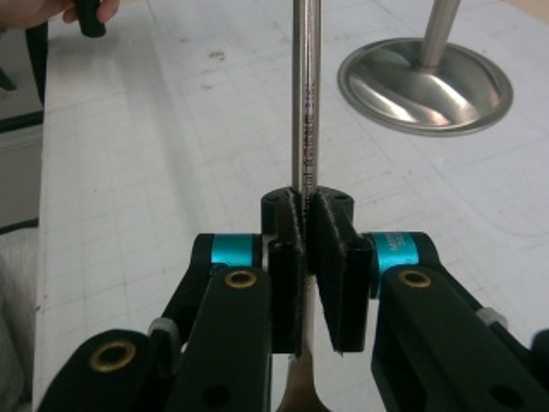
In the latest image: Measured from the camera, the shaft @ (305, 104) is 10.5 centimetres away.
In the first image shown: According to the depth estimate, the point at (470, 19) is 41.1 centimetres from the camera.
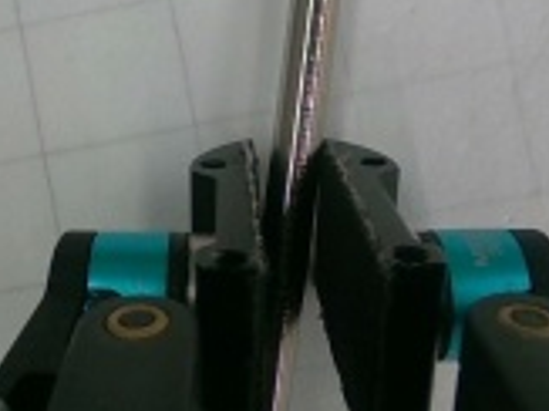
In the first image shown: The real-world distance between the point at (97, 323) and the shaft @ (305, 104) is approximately 17.4 centimetres.
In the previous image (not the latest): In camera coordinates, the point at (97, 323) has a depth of 20.4 centimetres.
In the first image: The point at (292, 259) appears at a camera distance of 7.9 centimetres.
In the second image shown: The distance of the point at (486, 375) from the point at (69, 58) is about 7.7 centimetres.
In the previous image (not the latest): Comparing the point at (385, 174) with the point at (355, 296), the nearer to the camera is the point at (355, 296).
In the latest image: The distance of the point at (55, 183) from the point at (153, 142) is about 1.6 centimetres.
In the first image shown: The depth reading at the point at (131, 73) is 36.4 centimetres.
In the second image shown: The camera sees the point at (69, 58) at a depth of 11.0 centimetres.
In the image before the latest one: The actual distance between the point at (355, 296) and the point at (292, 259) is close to 1.6 centimetres.
